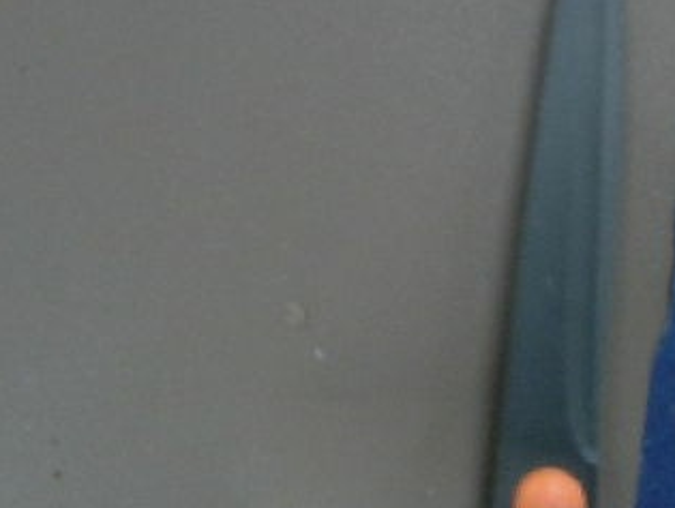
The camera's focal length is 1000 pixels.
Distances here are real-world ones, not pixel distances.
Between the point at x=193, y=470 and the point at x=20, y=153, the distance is fifty-one millimetres.
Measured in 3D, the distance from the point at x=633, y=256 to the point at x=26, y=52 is eighty-nine millimetres.
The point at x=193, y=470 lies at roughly one hundred forty-four millimetres from the camera.
